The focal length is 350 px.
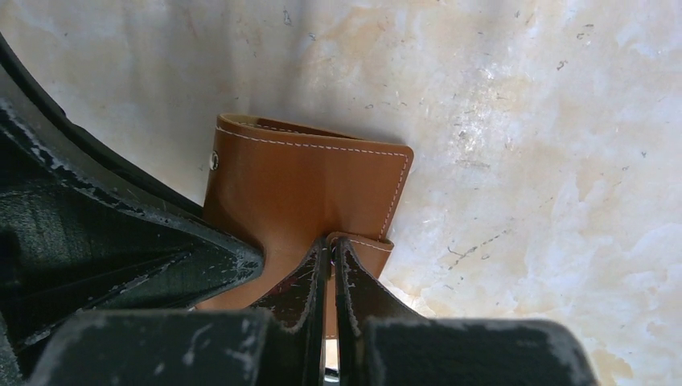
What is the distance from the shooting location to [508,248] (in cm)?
16.7

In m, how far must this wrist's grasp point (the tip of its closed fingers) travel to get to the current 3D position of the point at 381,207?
0.03

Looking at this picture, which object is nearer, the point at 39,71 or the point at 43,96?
the point at 43,96

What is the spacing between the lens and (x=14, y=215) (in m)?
0.07

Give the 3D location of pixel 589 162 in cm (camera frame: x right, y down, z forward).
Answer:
(10.7, -1.4, 14.8)

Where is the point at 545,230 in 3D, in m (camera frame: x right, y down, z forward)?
(0.096, 0.016, 0.162)

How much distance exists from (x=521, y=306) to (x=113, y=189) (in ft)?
0.61

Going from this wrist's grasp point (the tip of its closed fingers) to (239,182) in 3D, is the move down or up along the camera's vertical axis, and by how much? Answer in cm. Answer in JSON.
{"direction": "up", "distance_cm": 2.5}

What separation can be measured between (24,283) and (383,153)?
0.382ft

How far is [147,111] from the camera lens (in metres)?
0.15

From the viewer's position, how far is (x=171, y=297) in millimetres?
119

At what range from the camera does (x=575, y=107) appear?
0.461 feet

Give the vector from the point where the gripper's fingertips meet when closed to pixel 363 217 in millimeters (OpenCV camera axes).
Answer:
(13, -11, 3)

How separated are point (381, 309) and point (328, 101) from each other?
96 mm

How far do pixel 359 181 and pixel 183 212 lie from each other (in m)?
0.07

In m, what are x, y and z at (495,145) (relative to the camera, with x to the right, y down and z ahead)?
(0.066, -0.021, 0.148)

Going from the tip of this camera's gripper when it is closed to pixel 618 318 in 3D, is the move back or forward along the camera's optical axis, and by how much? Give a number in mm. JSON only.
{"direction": "forward", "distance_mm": 29}

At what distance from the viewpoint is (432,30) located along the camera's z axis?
13.3cm

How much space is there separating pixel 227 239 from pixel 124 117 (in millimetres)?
80

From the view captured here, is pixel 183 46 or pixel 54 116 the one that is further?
pixel 183 46

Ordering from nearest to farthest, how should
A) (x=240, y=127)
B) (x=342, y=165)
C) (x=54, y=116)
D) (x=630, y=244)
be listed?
(x=54, y=116), (x=240, y=127), (x=342, y=165), (x=630, y=244)

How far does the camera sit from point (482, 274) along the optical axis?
6.81 inches

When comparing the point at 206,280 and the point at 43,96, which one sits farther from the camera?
the point at 206,280

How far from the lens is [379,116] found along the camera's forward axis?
0.15 meters

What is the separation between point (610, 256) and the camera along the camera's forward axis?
0.17 m

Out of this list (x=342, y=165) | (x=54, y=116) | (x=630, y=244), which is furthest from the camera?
(x=630, y=244)

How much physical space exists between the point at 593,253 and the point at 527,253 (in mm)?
31
